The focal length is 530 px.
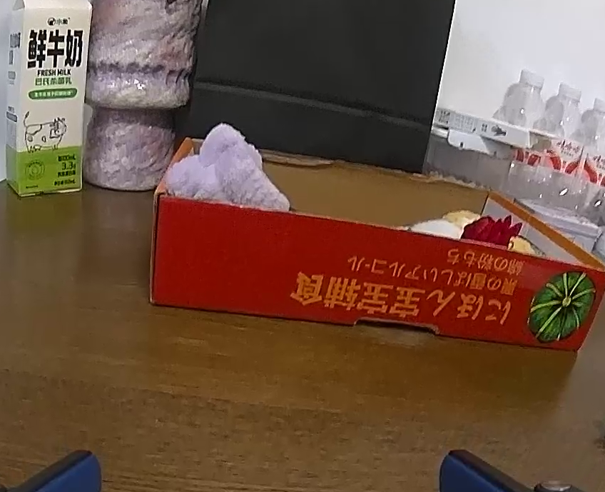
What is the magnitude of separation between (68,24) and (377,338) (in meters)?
0.418

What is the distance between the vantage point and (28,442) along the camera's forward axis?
18.9 cm

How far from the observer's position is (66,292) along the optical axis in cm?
32.0

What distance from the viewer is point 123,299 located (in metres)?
0.323

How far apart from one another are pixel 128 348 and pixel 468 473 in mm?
205

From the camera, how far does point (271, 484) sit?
196 millimetres

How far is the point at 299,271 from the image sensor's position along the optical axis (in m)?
0.322

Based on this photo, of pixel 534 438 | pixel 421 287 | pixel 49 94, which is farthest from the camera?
pixel 49 94

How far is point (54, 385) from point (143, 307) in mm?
95

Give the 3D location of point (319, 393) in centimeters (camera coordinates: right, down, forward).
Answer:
(0.9, 7.4, 26.4)

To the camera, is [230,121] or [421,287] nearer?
[421,287]

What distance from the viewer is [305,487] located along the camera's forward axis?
0.199 metres

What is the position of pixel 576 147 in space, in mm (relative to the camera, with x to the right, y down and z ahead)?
(364, -141, 637)

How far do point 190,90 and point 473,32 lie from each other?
36.9 centimetres

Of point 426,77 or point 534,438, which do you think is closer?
point 534,438

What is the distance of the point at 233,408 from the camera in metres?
0.241

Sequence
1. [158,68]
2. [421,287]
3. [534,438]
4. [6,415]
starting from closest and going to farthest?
1. [6,415]
2. [534,438]
3. [421,287]
4. [158,68]

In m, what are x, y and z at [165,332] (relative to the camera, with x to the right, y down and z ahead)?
(-0.078, 0.048, 0.294)

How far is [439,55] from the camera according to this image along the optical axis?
52.6 cm

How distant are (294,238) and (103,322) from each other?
12.2 centimetres

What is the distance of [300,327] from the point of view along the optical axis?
0.327 metres

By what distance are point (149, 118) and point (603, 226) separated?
61.0cm

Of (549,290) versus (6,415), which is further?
(549,290)
